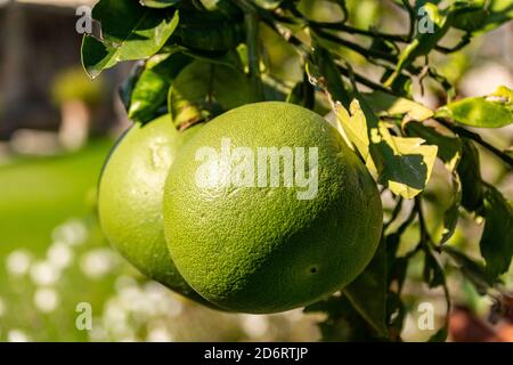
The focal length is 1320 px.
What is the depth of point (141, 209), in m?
0.790
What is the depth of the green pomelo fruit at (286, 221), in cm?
69.2
